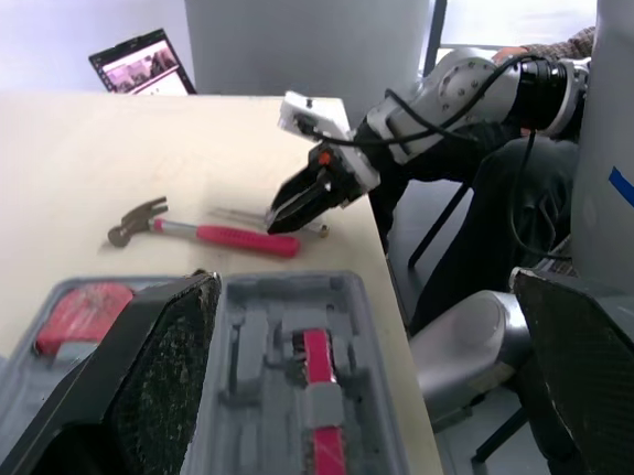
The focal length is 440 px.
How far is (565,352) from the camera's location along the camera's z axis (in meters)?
0.082

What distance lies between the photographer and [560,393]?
0.272 feet

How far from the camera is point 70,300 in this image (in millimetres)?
323

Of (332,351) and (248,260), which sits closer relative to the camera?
(332,351)

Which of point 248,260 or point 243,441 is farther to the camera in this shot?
point 248,260

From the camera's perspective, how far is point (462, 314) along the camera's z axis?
18.00 inches

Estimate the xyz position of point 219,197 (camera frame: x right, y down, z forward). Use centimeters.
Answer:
(-10.5, -4.3, 47.5)

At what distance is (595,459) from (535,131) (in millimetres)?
372

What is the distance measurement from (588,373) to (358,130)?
346 millimetres

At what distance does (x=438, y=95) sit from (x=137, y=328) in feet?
1.127

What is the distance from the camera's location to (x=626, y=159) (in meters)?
0.229

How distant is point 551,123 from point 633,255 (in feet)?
0.584

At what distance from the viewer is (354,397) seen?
27.8cm

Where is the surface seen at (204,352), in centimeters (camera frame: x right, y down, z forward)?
(-2.4, 2.5, 9.4)

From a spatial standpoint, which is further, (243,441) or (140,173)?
(140,173)

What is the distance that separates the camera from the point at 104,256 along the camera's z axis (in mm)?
392

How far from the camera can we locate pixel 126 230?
0.412 metres

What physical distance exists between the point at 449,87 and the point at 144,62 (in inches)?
33.34

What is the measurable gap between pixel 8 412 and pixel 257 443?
14.9cm

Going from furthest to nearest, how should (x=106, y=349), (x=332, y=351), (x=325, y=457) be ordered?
(x=332, y=351) → (x=325, y=457) → (x=106, y=349)

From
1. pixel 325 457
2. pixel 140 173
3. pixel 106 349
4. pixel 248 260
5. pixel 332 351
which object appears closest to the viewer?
pixel 106 349

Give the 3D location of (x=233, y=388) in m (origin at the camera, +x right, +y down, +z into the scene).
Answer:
(-0.053, 0.096, 0.277)

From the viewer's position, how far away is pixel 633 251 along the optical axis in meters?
0.227
